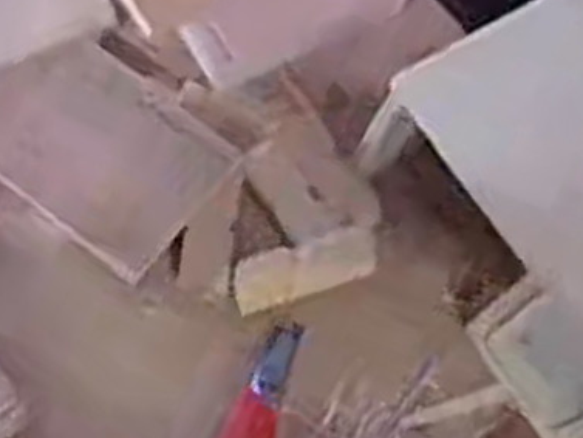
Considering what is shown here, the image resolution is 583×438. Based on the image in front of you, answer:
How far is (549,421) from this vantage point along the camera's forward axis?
28.47 inches

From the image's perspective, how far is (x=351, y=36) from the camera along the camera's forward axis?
31.29 inches

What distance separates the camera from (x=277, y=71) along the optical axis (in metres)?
0.777

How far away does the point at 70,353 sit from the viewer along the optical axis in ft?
2.236

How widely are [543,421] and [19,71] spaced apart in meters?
0.393

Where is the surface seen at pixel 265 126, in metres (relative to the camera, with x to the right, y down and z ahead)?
(-0.018, -0.062, 0.771)

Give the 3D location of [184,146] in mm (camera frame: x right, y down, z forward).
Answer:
(-69, -48, 745)

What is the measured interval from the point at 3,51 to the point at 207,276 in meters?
0.201

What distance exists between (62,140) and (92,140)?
0.063 feet

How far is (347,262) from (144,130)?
0.155m

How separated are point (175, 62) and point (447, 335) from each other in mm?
249

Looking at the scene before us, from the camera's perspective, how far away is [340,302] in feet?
2.392

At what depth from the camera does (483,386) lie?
0.730 m

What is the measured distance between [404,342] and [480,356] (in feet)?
0.153

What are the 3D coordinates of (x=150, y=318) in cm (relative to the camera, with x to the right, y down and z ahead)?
(-8.6, 6.1, 70.0)

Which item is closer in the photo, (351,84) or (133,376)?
(133,376)

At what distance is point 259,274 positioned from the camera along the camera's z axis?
28.29 inches

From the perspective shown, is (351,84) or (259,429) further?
(351,84)

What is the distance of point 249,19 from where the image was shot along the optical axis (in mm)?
766

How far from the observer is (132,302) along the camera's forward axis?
0.701 metres
